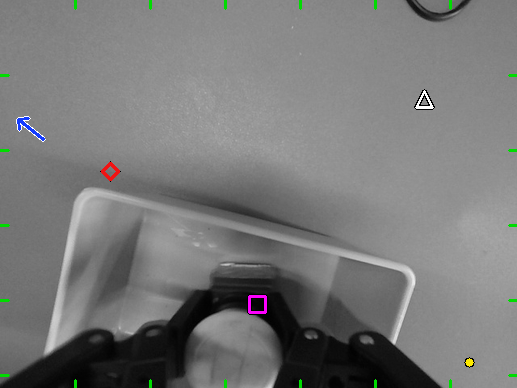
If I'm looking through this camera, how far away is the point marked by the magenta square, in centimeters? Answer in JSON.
{"value_cm": 15.0}
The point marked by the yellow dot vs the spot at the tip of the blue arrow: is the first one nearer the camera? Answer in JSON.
{"value": false}
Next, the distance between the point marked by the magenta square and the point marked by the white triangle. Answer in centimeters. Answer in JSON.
{"value_cm": 16.3}
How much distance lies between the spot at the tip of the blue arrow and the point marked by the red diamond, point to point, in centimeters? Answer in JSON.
{"value_cm": 6.0}
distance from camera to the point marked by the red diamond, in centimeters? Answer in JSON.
{"value_cm": 19.0}
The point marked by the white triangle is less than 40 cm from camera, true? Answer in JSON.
{"value": true}
